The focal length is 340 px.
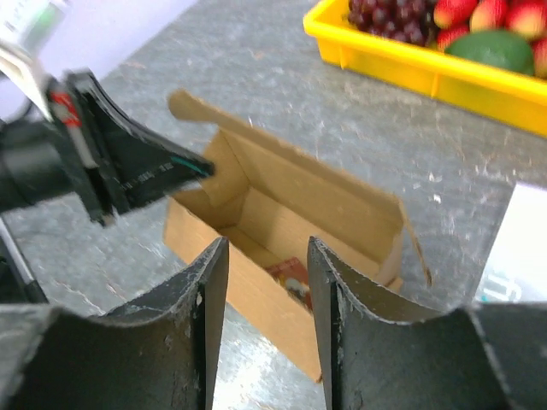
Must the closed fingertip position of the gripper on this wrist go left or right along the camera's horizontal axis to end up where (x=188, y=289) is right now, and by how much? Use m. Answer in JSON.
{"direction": "left", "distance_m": 0.020}

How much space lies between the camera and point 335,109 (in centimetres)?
41.7

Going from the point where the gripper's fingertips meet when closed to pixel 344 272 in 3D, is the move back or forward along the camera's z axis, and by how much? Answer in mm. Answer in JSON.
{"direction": "back", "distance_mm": 46}

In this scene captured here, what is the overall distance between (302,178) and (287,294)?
97 mm

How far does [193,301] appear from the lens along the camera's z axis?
3.29 inches

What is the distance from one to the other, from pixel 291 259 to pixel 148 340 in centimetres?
27.6

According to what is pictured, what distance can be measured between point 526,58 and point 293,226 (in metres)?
0.271

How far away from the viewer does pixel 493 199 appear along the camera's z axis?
0.308 meters

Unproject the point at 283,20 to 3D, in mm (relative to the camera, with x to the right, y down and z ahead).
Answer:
(19, -309, 552)

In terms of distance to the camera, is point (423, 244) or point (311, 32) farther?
point (311, 32)

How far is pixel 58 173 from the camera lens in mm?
220

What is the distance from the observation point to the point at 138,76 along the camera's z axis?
1.926 ft

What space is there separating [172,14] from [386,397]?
0.780 metres

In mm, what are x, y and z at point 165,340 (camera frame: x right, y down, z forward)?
(-19, 24, 60)

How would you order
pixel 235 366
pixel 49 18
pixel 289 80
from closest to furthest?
pixel 49 18 → pixel 235 366 → pixel 289 80

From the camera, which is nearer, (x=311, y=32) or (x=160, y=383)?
(x=160, y=383)

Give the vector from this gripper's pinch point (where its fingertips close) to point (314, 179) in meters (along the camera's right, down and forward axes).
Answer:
(0.036, -0.038, 0.112)

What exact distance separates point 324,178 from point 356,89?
0.226 m

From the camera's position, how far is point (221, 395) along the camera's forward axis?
28.6cm

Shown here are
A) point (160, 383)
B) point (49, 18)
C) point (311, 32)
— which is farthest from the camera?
point (311, 32)

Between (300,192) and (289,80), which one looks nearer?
(300,192)

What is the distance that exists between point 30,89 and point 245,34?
17.46 inches

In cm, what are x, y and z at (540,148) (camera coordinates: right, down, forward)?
(26.0, -5.6, 32.0)

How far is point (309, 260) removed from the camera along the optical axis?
13.9 centimetres

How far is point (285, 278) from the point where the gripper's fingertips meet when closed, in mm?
153

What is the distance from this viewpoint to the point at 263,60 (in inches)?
20.10

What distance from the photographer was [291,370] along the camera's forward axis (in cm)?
28.1
